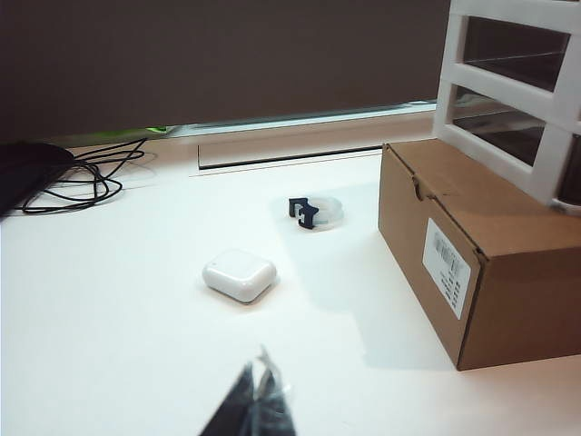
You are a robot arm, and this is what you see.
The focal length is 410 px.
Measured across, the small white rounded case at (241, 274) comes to 5 cm.
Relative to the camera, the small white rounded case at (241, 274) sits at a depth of 32 cm.
